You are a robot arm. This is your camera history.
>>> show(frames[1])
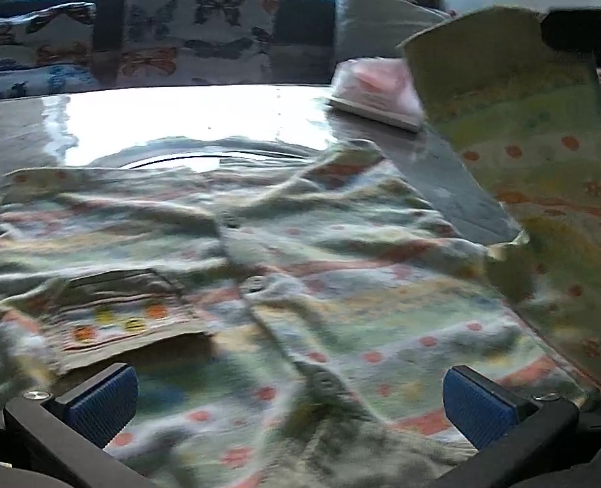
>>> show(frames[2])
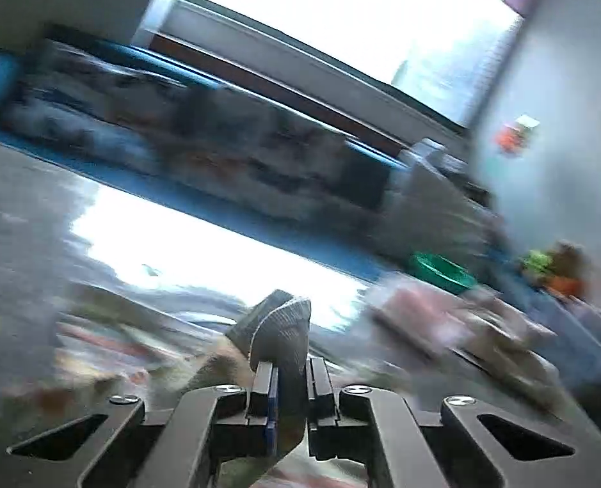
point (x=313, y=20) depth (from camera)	2.59 metres
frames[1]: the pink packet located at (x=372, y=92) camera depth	0.56 metres
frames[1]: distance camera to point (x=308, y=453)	0.18 metres
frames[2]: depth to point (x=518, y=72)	2.71 metres
